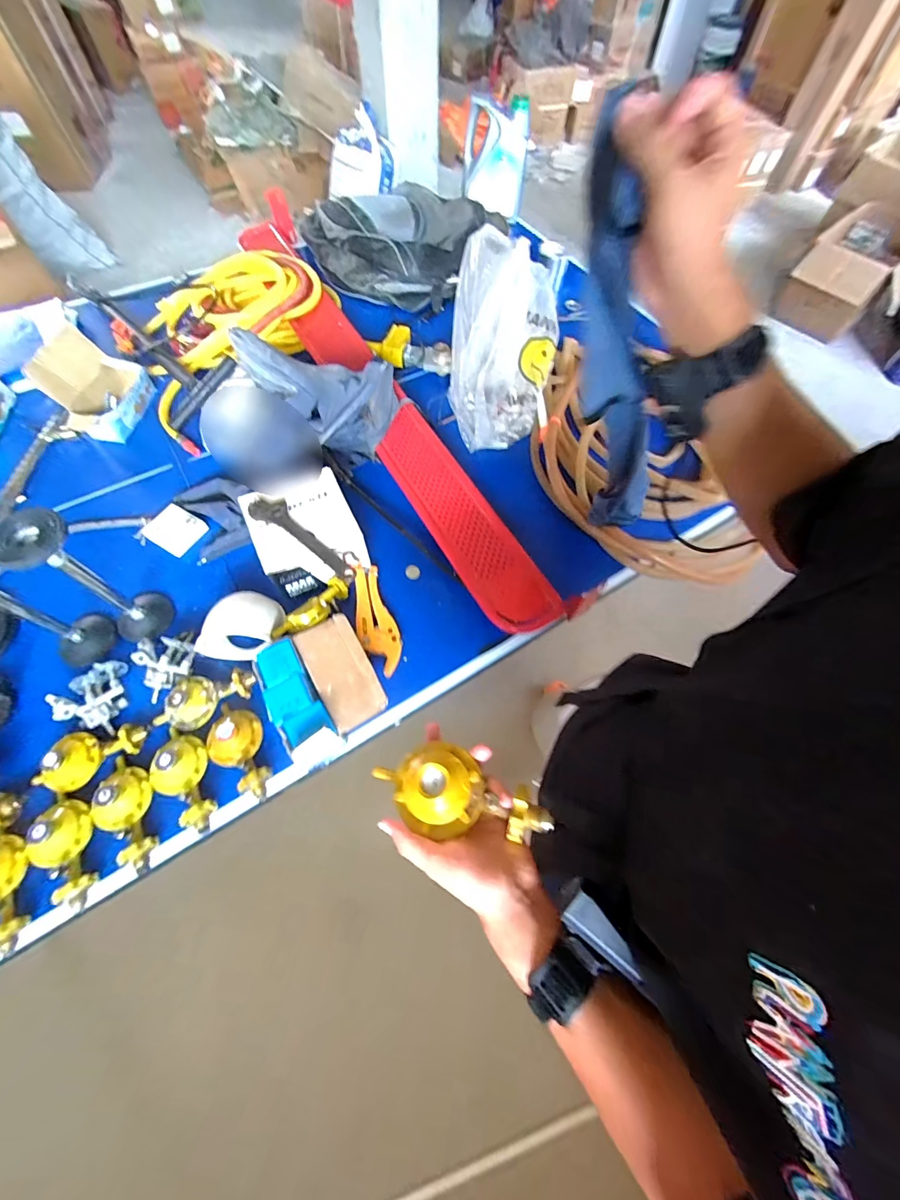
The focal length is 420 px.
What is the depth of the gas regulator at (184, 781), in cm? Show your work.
Edge pixels: (173, 731), (187, 827)
Actual size: about 14.9 cm
Size in the image = sqrt((187 - 173)^2 + (827 - 731)^2) = 97 px
Distance = focal length * actual size / size in the image = 420 * 14.9 / 97 = 64.5 cm
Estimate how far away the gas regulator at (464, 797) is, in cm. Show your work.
Edge pixels: (373, 770), (552, 828)
Actual size: about 17.5 cm
Size in the image = sqrt((552 - 373)^2 + (828 - 770)^2) = 188 px
Distance = focal length * actual size / size in the image = 420 * 17.5 / 188 = 39.1 cm
